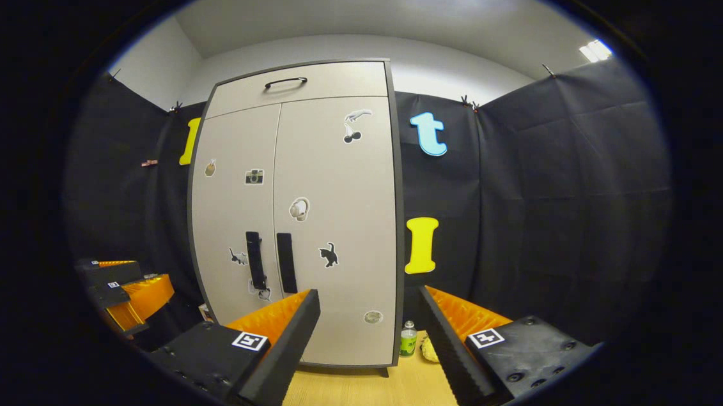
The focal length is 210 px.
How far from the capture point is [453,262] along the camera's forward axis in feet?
3.48

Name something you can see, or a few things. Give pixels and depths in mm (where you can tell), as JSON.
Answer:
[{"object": "pale yellow wood-grain floor", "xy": [346, 392]}, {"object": "small green-labelled bottle", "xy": [408, 339], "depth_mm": 631}]

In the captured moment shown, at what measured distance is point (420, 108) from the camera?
108.0 centimetres

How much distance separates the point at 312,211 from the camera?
1.327 ft

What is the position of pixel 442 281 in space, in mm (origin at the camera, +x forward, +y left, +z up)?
(1056, -472, -523)

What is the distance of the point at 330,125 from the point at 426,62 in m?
1.38

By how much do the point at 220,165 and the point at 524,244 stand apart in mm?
1097

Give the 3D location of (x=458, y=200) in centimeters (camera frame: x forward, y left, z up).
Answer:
(105.9, -54.4, 1.7)

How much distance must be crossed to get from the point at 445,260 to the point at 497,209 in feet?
1.46

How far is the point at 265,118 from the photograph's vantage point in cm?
42.2

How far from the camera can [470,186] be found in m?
1.00

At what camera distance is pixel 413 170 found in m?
1.05

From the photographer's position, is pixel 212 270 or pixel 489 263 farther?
pixel 489 263

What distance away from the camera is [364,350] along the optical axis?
39.7 centimetres

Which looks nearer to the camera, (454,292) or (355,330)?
(355,330)

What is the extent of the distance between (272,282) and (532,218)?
92.4 cm

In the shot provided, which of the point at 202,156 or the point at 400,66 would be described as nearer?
the point at 202,156

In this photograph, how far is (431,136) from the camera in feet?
3.45
